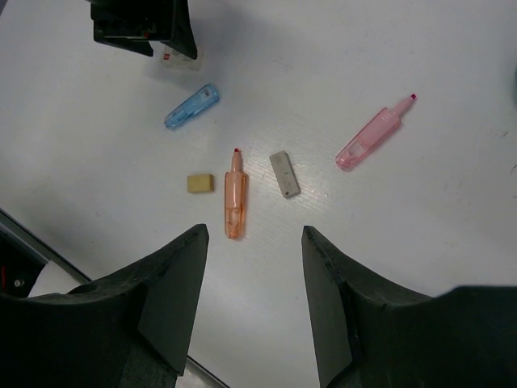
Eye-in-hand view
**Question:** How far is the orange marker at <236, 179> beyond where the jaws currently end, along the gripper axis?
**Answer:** Roughly 18 cm.

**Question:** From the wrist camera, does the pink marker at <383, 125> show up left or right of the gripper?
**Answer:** That's right.

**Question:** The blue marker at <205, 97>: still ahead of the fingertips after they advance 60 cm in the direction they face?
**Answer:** Nope.

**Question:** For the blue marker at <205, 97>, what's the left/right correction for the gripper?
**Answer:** 8 cm left, approximately.

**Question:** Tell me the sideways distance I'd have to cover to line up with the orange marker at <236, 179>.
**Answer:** Should be 3 cm left.

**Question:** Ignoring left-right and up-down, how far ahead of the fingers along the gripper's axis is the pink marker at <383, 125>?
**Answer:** 20 cm forward.

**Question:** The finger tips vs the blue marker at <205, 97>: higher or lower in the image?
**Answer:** The finger tips are lower in the image.

